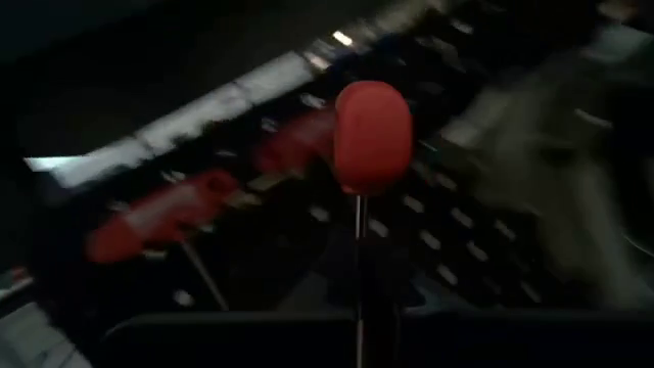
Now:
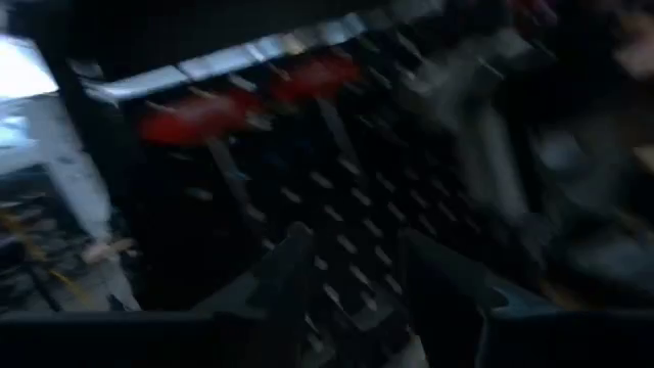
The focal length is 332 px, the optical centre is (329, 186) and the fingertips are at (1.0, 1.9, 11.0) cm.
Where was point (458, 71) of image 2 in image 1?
[524, 112]
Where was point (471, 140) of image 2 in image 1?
[561, 206]
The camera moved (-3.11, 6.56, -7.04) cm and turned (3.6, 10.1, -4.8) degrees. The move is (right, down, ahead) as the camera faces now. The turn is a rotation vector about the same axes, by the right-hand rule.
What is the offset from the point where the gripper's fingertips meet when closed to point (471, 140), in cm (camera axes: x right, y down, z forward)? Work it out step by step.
Same point in image 1: (561, 206)
Lens distortion: small
With the camera's turn undone = (561, 206) rotated by (-3.6, -10.1, 4.8) degrees = (481, 239)
Disparity in y = 239 - 140 = 99 px
Pixels from centre = 239 - 186 = 53 px
Depth = (focal length * move down - pixels from centre * move ahead) / disparity = (332 * 6.56 - 53 * (-7.04)) / 99 = (2177.92 - (-373.12)) / 99 = 2551.04 / 99 = 25.8 cm
Right of the camera = (x - centre x) * depth / focal length = (471 - 329) * 25.8 / 332 = 11.0 cm
Down from the camera = (y - centre y) * depth / focal length = (140 - 186) * 25.8 / 332 = -3.6 cm
Offset = (right, down, depth) - fingertips = (11.0, -3.6, 25.8) - (1.0, 1.9, 11.0) = (10.0, -5.5, 14.8) cm
Is that point where the fingertips would close? no
